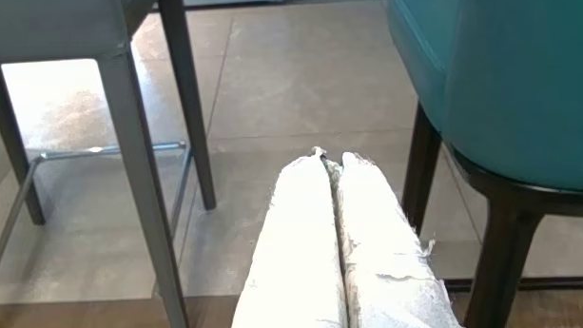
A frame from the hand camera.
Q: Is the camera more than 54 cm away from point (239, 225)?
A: yes
